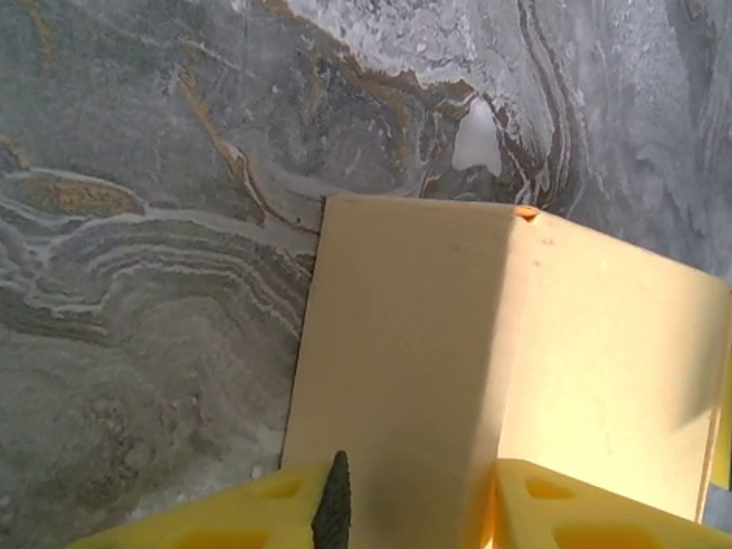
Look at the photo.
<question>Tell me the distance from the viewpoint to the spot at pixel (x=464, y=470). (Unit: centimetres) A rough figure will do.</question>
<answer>approx. 8 cm</answer>
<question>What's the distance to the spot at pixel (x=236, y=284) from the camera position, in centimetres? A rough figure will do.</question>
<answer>approx. 10 cm</answer>
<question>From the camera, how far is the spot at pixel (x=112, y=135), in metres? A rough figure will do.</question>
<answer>approx. 0.08 m</answer>
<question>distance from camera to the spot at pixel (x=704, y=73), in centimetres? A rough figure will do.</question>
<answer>approx. 27 cm</answer>
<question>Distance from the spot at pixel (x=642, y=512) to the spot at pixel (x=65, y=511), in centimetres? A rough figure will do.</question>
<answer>approx. 8 cm</answer>
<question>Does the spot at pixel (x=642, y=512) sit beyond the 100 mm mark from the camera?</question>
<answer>nope</answer>
